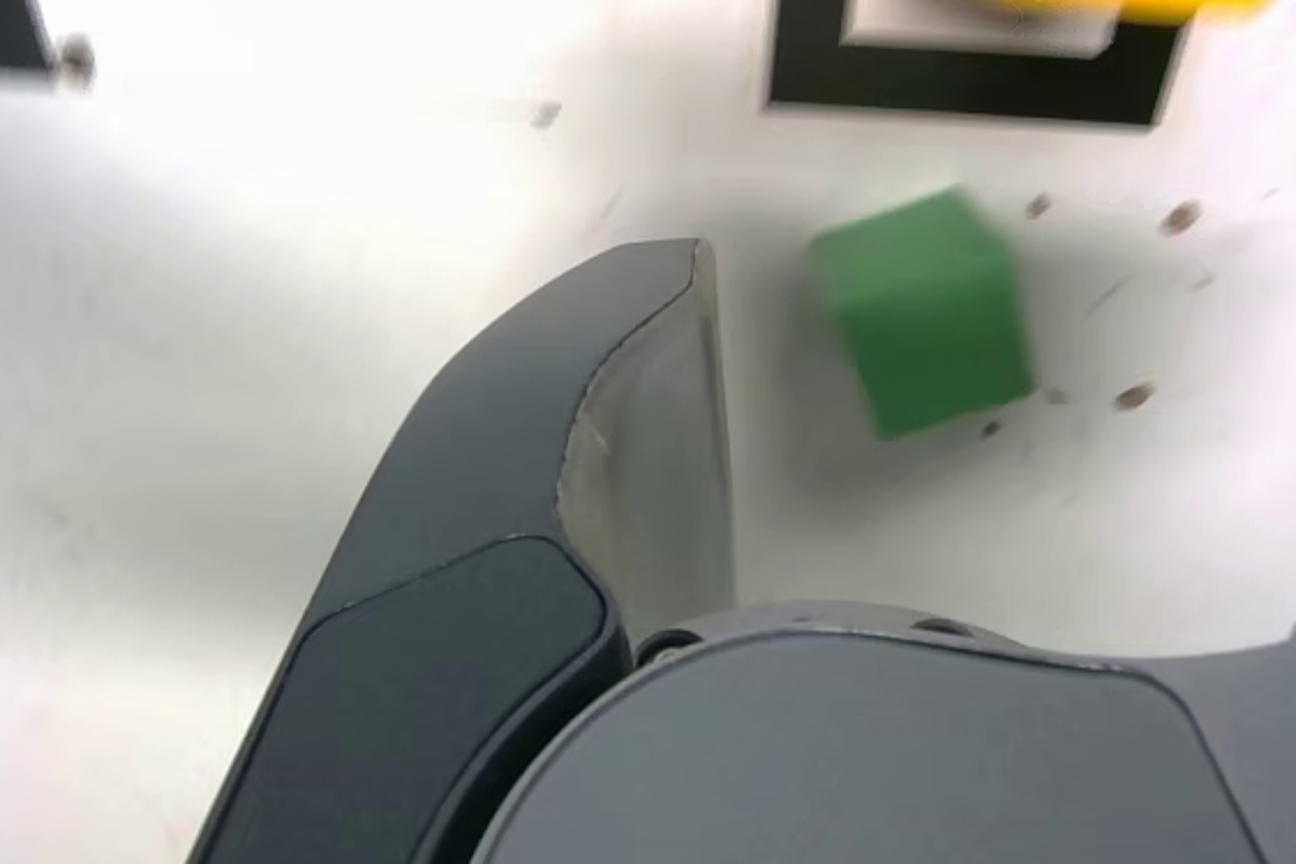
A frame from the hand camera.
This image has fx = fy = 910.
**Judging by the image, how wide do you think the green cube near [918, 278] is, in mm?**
40

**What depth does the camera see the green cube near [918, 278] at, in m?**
0.204

